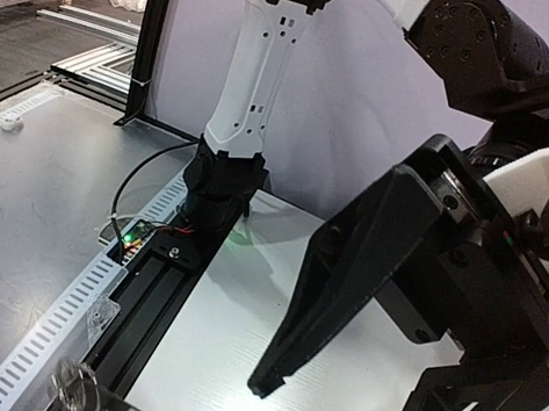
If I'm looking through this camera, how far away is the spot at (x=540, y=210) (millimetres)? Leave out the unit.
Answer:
111
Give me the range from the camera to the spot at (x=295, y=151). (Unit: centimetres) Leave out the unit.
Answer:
70.8
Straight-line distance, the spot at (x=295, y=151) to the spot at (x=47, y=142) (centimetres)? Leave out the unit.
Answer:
44.1
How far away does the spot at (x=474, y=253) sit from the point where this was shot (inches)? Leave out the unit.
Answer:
4.5
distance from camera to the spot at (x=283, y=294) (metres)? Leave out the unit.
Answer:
0.536
